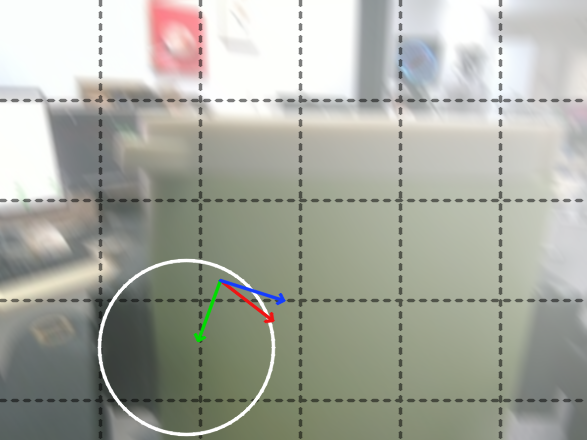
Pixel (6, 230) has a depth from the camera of 125.5cm.
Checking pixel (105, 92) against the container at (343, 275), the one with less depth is the container at (343, 275).
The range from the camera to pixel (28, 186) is 118.9cm.
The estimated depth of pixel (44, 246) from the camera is 124.9cm.
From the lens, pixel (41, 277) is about 108.2cm away.
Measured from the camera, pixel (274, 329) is 6.3cm away.
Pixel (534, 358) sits 7.5cm from the camera.
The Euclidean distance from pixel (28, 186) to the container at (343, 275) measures 140.4cm.
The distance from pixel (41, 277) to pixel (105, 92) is 200.6cm.
